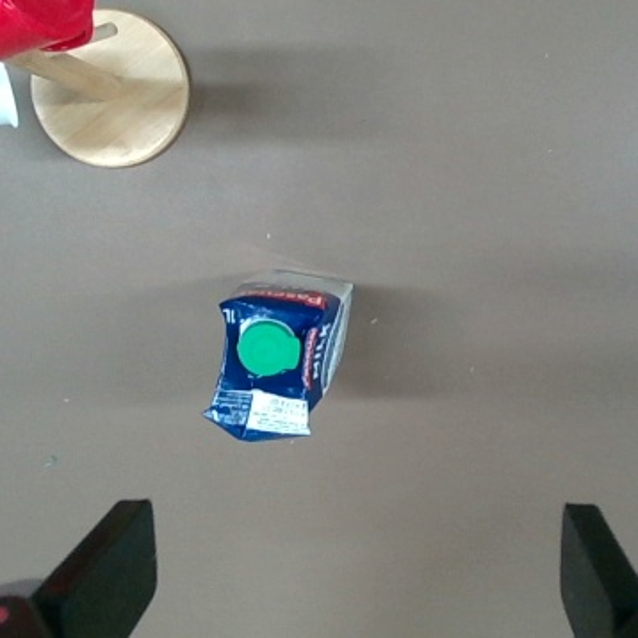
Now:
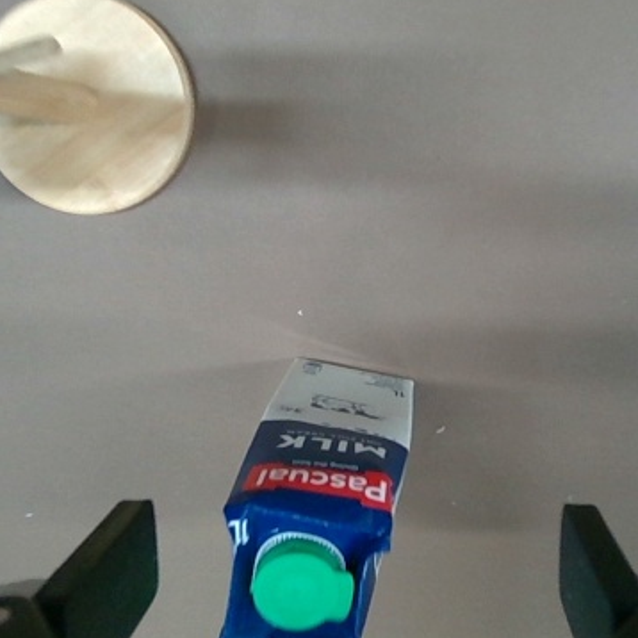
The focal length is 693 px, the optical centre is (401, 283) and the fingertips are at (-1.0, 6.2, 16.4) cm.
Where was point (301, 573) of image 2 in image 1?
[268, 337]
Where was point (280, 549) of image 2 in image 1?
[255, 325]
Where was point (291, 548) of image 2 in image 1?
[262, 324]
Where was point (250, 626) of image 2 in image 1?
[237, 373]
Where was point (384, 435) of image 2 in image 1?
[326, 292]
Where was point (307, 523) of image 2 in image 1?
[271, 314]
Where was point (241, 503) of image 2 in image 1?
[230, 301]
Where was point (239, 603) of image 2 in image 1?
[230, 360]
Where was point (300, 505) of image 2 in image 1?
[267, 304]
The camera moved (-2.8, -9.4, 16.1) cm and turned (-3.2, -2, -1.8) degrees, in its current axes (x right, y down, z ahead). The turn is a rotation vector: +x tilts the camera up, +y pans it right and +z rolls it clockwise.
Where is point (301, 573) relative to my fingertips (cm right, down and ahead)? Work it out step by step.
Match in image 1: (268, 337)
Lens distortion: small
With the camera's turn undone = (268, 337) rotated by (3.2, 2, 1.8) degrees = (292, 294)
Parallax in y = 294 - 573 = -279 px
Pixels from centre = 294 - 283 = 11 px
Depth = (focal length · move down - pixels from centre · move ahead) / parallax = (693 · (-9.4) - 11 · 16.1) / (-279) = (-6514.2 - 177.1) / (-279) = -6691.3 / (-279) = 24.0 cm
Right of the camera = (x - centre x) · depth / focal length = (301 - 401) · 24.0 / 693 = -3.5 cm
Down from the camera = (y - centre y) · depth / focal length = (573 - 283) · 24.0 / 693 = 10.0 cm
From the fingertips = (right, down, depth) - fingertips = (-3.5, 10.0, 24.0) - (-1.0, 6.2, 16.4) = (-2.5, 3.8, 7.6) cm
If I closed now, would that point be between the fingertips? no
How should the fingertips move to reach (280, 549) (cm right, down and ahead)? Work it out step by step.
Match in image 1: (255, 325)
Lens distortion: small
With the camera's turn undone = (255, 325) rotated by (3.2, 2, 1.8) degrees = (280, 282)
Parallax in y = 282 - 549 = -267 px
Pixels from centre = 282 - 283 = -1 px
Depth = (focal length · move down - pixels from centre · move ahead) / parallax = (693 · (-9.4) - (-1) · 16.1) / (-267) = (-6514.2 - (-16.1)) / (-267) = -6498.1 / (-267) = 24.3 cm
Right of the camera = (x - centre x) · depth / focal length = (280 - 401) · 24.3 / 693 = -4.2 cm
Down from the camera = (y - centre y) · depth / focal length = (549 - 283) · 24.3 / 693 = 9.3 cm
From the fingertips = (right, down, depth) - fingertips = (-4.2, 9.3, 24.3) - (-1.0, 6.2, 16.4) = (-3.2, 3.1, 7.9) cm
If I closed now, would that point be between the fingertips? no
